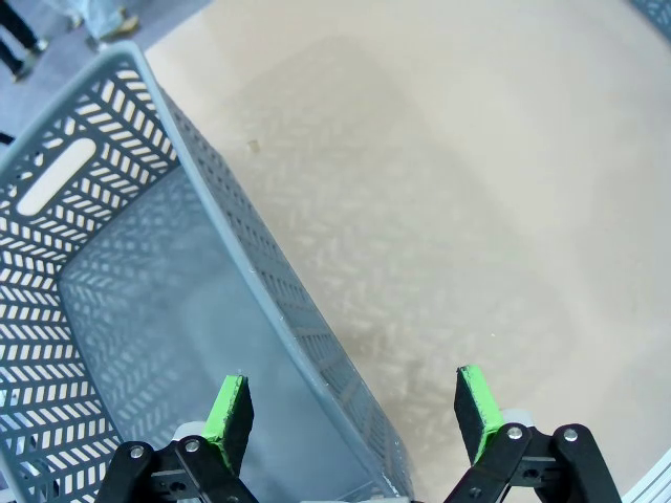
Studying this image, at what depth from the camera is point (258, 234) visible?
0.209 m

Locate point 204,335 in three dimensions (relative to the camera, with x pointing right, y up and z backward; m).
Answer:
(-0.094, -0.060, -0.261)

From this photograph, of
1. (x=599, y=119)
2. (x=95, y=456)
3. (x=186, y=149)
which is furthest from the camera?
(x=599, y=119)

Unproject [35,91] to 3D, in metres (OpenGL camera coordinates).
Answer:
(-1.713, 0.923, -1.538)

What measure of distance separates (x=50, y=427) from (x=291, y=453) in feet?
0.592

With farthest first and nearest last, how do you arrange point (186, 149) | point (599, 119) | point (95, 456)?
point (599, 119) → point (95, 456) → point (186, 149)

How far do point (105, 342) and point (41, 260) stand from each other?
0.095 meters

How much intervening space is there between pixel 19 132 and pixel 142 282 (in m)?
2.126

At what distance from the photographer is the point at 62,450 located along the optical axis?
19.5cm

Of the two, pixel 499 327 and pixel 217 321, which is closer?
pixel 499 327

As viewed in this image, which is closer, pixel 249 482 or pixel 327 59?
pixel 249 482

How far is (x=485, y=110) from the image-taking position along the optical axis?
0.257 meters

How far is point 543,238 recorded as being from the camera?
23.7cm

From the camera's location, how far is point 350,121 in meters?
0.272

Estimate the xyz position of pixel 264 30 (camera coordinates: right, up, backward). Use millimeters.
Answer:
(-64, 202, -301)

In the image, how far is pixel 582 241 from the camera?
0.231m

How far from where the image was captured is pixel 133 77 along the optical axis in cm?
19.0

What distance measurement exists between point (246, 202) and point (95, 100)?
12.3 cm

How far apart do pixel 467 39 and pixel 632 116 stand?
0.159 metres

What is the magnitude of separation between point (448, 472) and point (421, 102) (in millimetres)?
266

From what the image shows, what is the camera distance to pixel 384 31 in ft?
0.924

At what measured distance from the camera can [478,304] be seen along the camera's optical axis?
9.34 inches

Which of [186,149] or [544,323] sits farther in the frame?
[544,323]
